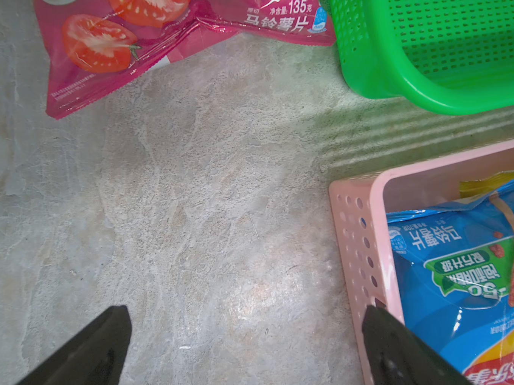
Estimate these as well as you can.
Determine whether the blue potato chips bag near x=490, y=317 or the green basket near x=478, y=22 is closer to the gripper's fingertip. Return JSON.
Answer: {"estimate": "blue potato chips bag"}
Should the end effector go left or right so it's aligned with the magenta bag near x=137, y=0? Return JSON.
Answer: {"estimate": "left"}
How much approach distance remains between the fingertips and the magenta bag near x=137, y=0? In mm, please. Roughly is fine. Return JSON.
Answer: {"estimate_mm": 102}
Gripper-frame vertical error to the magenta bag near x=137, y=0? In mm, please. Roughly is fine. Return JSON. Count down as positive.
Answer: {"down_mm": -103}
